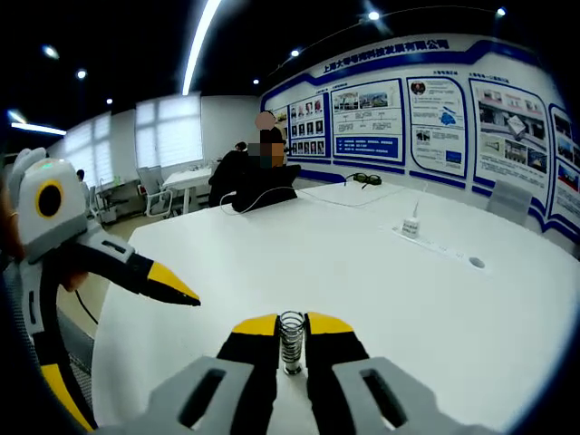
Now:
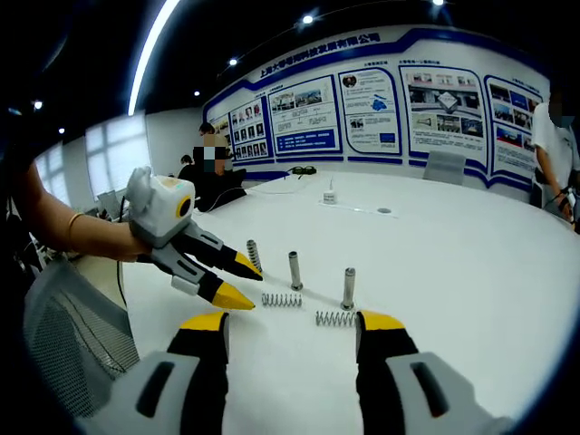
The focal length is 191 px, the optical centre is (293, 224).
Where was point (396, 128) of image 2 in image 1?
[463, 147]
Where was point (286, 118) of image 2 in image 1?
[348, 118]
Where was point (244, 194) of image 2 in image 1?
[294, 196]
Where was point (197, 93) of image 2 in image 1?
[256, 82]
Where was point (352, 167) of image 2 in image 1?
[414, 183]
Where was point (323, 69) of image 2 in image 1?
[391, 71]
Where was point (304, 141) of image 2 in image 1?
[365, 146]
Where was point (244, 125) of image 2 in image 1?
[303, 120]
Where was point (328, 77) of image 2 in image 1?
[395, 80]
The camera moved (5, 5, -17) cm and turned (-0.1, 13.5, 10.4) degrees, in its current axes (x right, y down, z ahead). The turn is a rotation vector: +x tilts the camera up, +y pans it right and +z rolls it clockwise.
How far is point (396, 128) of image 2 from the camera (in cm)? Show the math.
Same point in image 1: (463, 147)
Lens distortion: too large to triangulate
Depth by eye ~ 167.2 cm
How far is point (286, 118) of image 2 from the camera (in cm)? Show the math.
Same point in image 1: (348, 118)
Lens distortion: too large to triangulate
Depth by eye ~ 254.0 cm
